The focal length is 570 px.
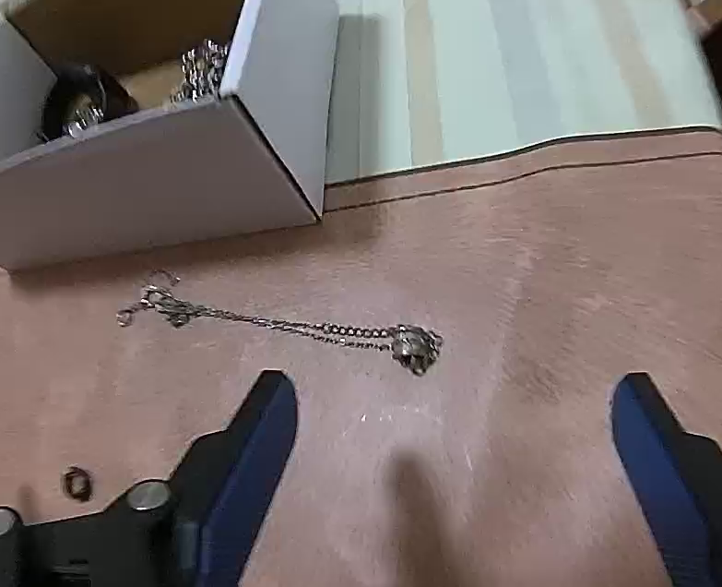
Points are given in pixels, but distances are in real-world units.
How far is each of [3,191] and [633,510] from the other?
0.234m

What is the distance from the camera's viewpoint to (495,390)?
0.531 feet

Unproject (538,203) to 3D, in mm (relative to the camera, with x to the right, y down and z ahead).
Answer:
(58, -29, 180)

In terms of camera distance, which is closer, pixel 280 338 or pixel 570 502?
pixel 570 502

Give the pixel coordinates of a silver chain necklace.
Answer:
(284, 327)

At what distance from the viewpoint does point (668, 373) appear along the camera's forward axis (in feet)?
0.482

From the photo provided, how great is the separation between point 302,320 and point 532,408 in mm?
80

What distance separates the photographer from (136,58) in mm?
270

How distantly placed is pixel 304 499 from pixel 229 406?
41mm

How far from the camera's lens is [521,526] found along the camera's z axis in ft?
0.474

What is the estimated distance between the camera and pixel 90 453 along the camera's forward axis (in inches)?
7.73

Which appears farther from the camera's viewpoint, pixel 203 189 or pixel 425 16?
pixel 425 16

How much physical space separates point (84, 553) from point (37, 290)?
0.201 metres

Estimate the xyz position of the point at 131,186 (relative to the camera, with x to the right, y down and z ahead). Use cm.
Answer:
(-7.9, -3.4, 18.1)

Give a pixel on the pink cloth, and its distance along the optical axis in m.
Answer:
[457, 530], 0.150 m

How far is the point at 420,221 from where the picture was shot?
0.627 feet

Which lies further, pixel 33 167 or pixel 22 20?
pixel 22 20

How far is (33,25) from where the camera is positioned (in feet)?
0.798

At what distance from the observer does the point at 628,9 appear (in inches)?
7.79

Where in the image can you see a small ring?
(74,483)
